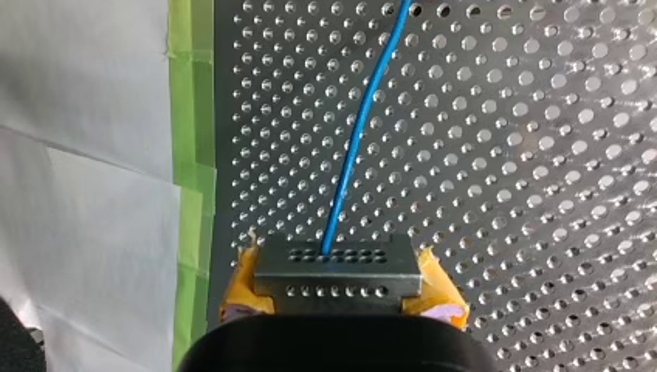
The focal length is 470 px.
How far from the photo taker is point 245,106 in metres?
0.407

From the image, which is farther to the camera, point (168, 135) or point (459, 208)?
point (168, 135)

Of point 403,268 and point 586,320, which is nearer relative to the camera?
point 403,268

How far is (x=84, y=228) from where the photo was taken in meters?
0.551

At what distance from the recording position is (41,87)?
1.724 ft

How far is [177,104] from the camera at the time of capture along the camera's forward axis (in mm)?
437

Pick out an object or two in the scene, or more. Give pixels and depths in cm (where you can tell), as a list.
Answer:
- grey metal connector block (333, 259): 11.9 cm
- thin blue cable (357, 140)
- perforated metal table (543, 155): 31.6 cm
- white sheet (75, 160): 51.6 cm

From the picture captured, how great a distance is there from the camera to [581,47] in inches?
11.53

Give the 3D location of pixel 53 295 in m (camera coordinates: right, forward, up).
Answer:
(-0.373, 0.631, -0.130)

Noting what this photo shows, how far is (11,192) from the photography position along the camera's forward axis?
594 mm

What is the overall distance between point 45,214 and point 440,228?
488 millimetres

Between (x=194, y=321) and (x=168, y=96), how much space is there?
232mm

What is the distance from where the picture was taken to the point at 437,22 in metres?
0.325

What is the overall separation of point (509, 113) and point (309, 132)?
155 millimetres

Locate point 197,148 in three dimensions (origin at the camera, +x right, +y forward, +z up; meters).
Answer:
(-0.125, 0.439, 0.048)

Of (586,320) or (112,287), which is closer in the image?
(586,320)

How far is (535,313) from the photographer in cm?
34.2

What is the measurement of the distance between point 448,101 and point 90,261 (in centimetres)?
46.4
